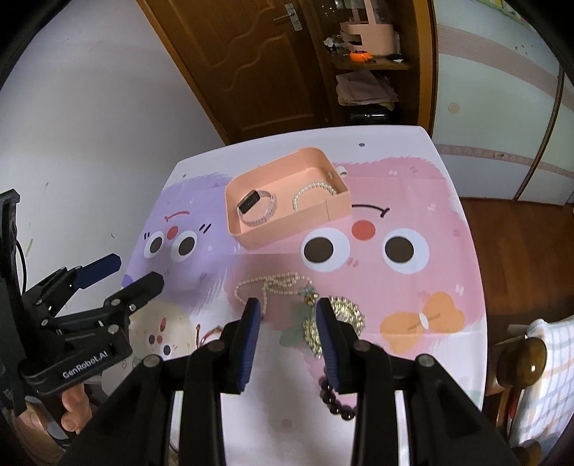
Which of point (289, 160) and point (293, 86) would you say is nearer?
point (289, 160)

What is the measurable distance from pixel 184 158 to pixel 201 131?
288mm

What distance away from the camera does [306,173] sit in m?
0.378

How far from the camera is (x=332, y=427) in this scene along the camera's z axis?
182mm

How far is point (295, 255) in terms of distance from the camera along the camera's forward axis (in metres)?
0.308

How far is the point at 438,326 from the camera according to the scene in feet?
0.666

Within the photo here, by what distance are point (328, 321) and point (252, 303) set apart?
0.040 meters

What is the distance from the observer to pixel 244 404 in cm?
22.0

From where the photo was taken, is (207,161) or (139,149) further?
(139,149)

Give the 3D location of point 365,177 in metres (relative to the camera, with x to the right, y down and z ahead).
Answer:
(0.131, -0.116, 0.340)

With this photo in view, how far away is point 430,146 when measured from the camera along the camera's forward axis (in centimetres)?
33.5

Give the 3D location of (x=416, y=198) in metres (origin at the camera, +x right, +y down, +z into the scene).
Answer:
(0.201, -0.076, 0.294)

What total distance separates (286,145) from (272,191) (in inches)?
5.39

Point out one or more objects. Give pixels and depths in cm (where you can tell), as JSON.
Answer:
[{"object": "watch", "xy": [257, 207], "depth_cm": 37.0}, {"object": "gold brooch", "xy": [346, 315], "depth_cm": 24.2}, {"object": "wooden chair knob", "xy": [524, 362]}, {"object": "pearl bracelet", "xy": [313, 192]}, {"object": "pearl necklace", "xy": [274, 283]}, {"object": "dark bead bracelet", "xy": [336, 404]}]

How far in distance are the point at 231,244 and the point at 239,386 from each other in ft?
0.982

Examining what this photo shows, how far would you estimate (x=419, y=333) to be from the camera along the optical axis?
8.17 inches

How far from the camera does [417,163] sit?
325mm

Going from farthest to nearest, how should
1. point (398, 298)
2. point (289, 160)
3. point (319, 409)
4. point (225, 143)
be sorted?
point (225, 143) → point (289, 160) → point (398, 298) → point (319, 409)
